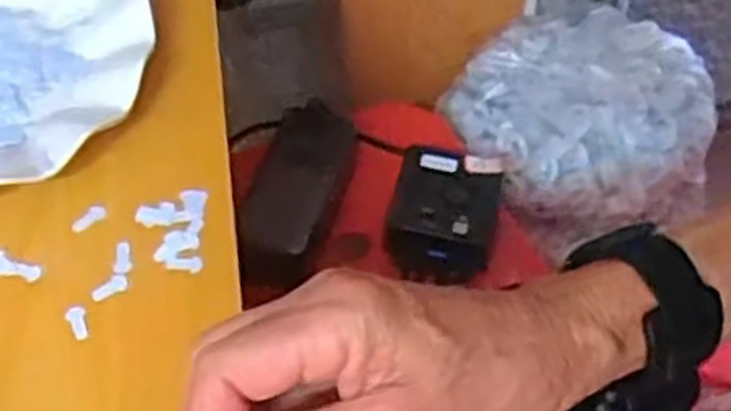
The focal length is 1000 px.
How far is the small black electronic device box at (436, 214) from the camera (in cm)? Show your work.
Edge pixels: (443, 149), (443, 284)
Real span ~ 9.8 cm
Span in pixels = 284 - 149 = 135 px
Depth = focal length * real span / span in pixels = 1000 * 9.8 / 135 = 72.6 cm
